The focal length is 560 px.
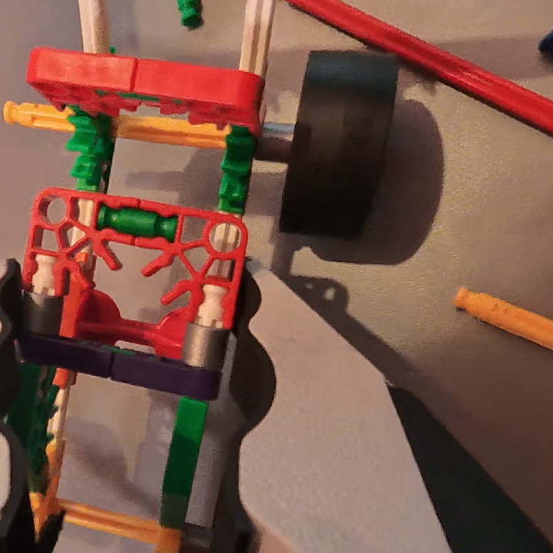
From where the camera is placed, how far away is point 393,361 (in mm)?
164

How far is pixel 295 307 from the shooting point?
0.12m

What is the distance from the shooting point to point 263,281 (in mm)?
122

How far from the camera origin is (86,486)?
19.1 centimetres

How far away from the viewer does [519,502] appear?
153 millimetres

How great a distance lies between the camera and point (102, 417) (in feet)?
0.63

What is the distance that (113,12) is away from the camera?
0.20 m

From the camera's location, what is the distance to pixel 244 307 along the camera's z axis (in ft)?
0.40
